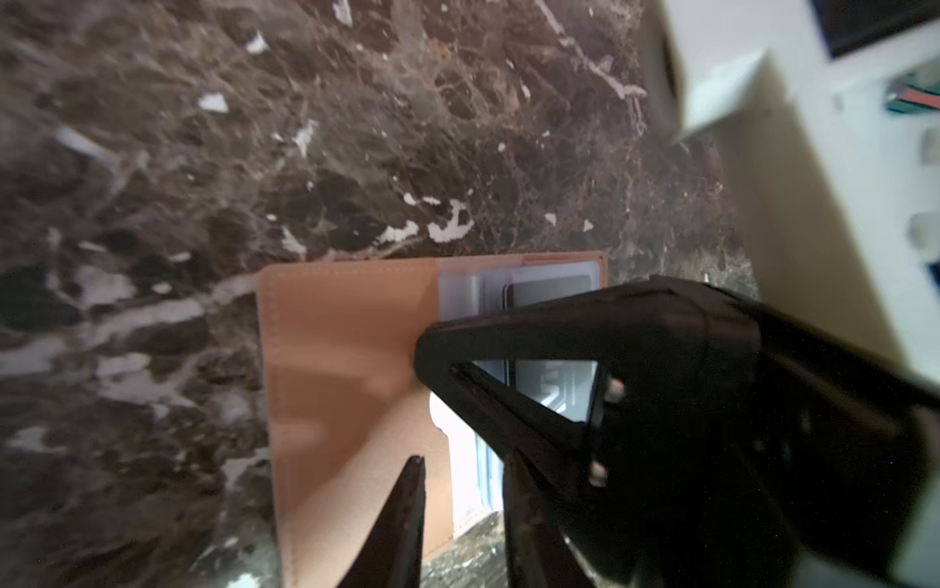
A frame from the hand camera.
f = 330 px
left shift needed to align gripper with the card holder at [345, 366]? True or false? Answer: true
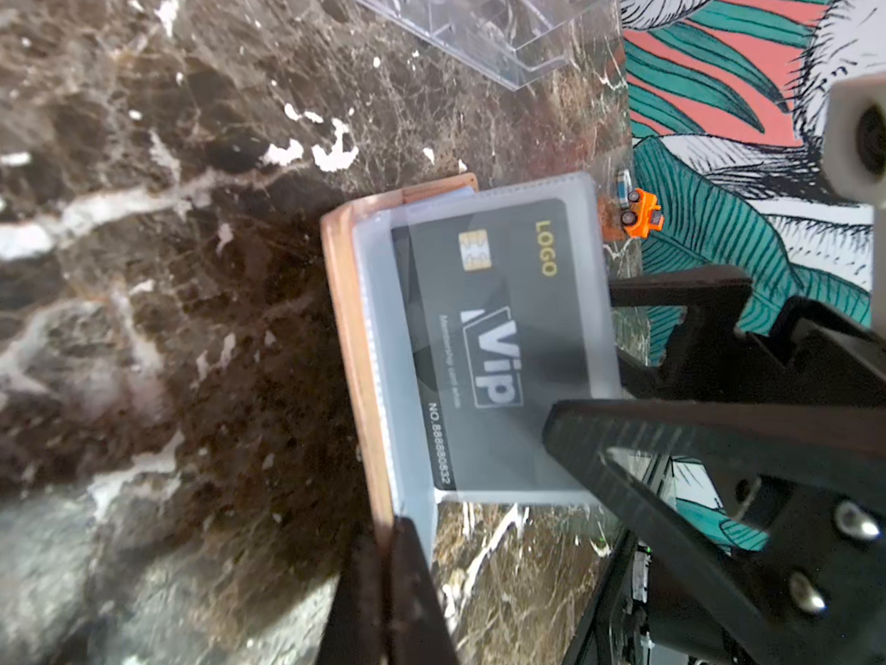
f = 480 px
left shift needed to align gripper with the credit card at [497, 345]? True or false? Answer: false
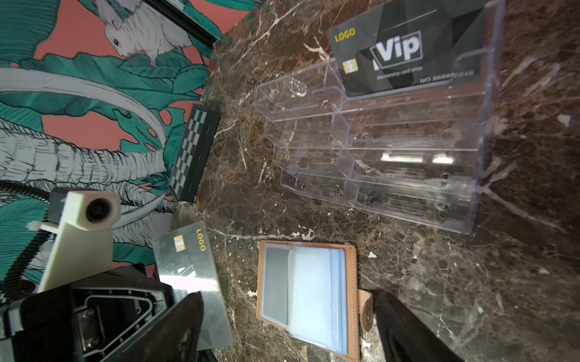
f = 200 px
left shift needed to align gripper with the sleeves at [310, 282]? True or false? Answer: false
